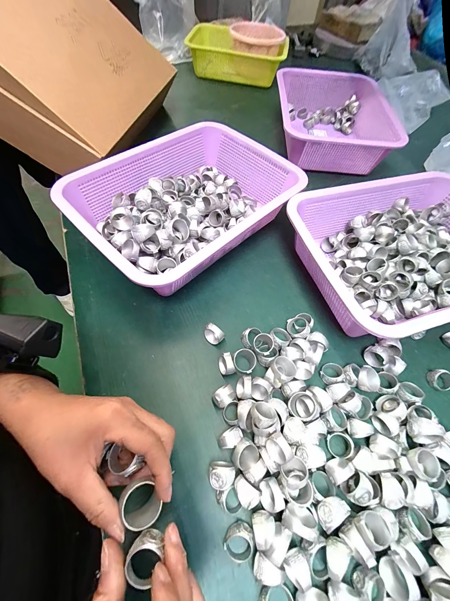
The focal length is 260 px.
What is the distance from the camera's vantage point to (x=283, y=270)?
39.3 centimetres

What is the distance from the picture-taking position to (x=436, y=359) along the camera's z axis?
1.070 feet

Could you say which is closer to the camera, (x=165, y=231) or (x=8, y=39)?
(x=165, y=231)

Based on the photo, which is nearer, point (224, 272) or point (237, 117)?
point (224, 272)

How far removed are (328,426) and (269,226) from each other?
307 millimetres

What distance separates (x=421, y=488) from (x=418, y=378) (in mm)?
123

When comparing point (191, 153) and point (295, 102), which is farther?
point (295, 102)

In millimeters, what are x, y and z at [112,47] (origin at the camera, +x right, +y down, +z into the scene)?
(-200, -449, 454)

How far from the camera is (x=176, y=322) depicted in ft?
1.088

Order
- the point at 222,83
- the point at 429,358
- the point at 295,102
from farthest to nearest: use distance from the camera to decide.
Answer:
1. the point at 222,83
2. the point at 295,102
3. the point at 429,358

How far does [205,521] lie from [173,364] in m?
0.149

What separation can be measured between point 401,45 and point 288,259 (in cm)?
79.4

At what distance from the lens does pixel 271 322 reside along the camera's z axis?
0.339m

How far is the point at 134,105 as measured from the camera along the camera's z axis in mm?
596

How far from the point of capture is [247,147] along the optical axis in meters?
0.434

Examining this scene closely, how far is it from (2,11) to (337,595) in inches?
30.35

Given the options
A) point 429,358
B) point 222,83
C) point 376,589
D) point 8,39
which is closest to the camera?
point 376,589

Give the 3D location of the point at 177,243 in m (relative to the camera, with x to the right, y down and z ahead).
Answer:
(-0.060, -0.071, 0.321)

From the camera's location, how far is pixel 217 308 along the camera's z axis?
1.120 ft

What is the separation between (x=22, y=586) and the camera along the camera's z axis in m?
0.241

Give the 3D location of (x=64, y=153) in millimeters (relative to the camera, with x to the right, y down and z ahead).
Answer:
(-239, -219, 379)

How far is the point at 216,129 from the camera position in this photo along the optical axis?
436 millimetres

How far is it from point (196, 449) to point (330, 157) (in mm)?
537
